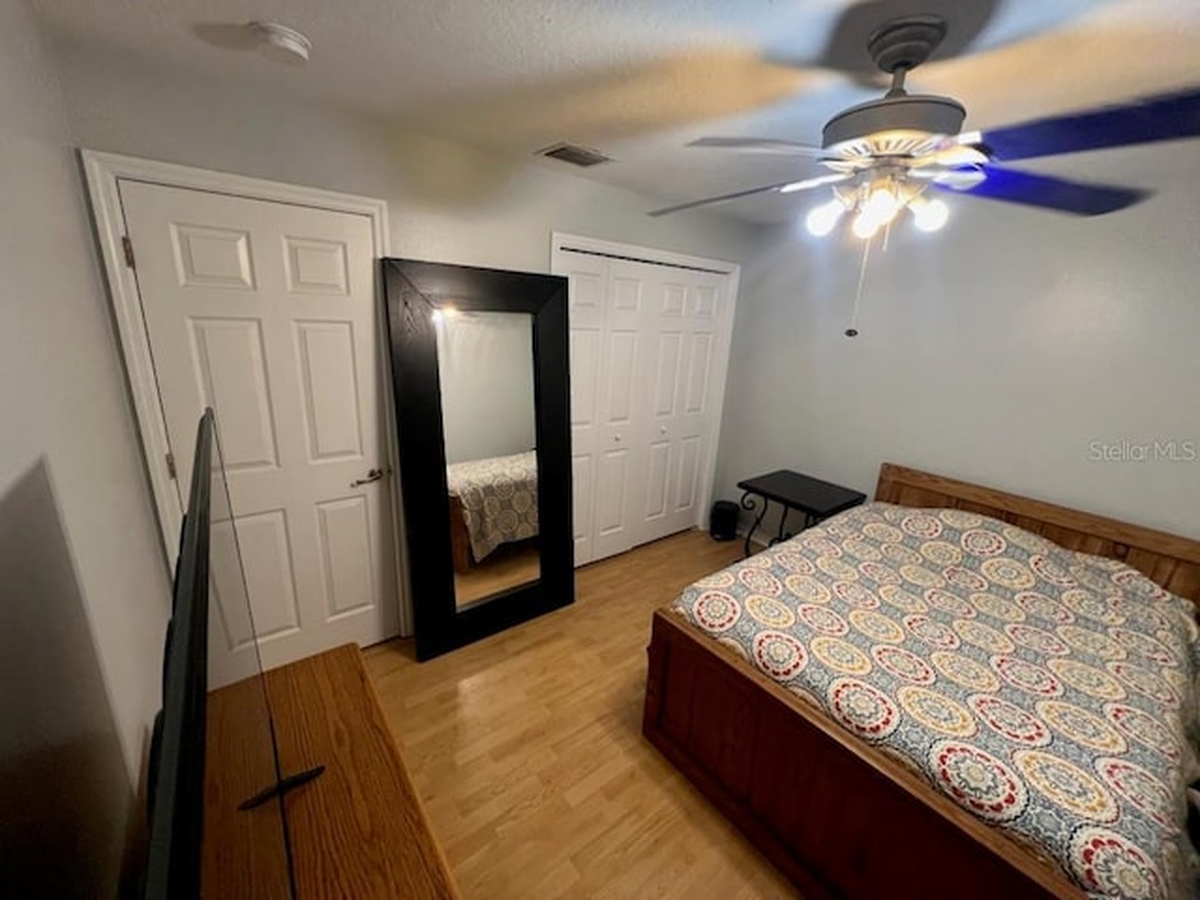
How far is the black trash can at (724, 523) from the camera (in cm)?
364.5
